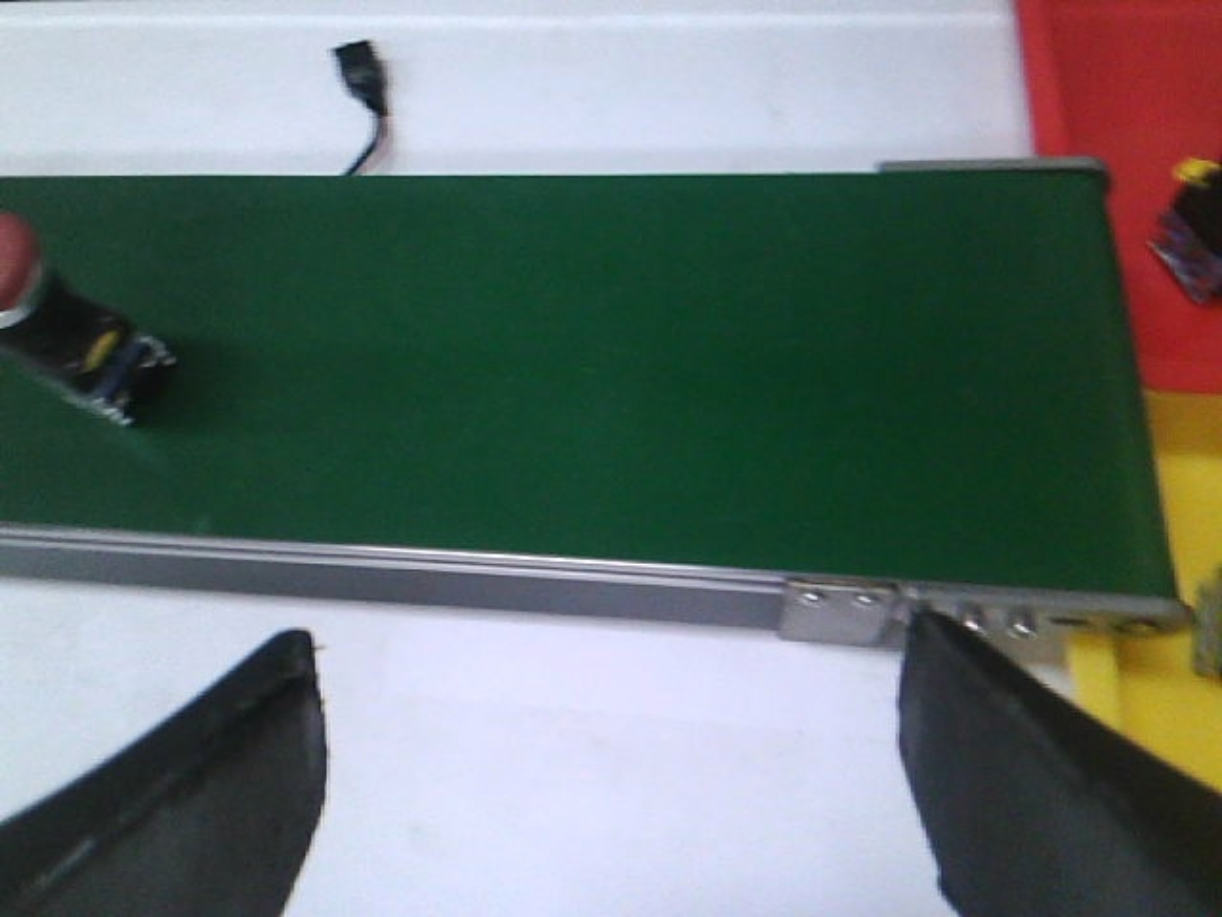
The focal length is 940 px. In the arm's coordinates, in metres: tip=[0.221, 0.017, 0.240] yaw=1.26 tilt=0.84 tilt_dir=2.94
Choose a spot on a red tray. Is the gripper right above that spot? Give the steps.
Red tray: at (1121, 71)
Spot straight below the gripper: (713, 839)
Error right in the image ≈ 0.205 m
Error up in the image ≈ 0.317 m
Image right, in the arm's axes = (cos(yaw), sin(yaw)) = (cos(1.26), sin(1.26)) = (0.306, 0.952)
Image up, in the arm's axes = (-sin(yaw), cos(yaw)) = (-0.952, 0.306)
Move = error right · image right + error up · image up = 0.205 · (0.306, 0.952) + 0.317 · (-0.952, 0.306) = (-0.239, 0.292) m
Target = tip + move = (0.221, 0.017) + (-0.239, 0.292) = (-0.018, 0.309) m
Length of the move = √((-0.239)² + 0.292²) = 0.377 m
Lined up (within 0.02 m)? 0.377 ≥ 0.02, so no
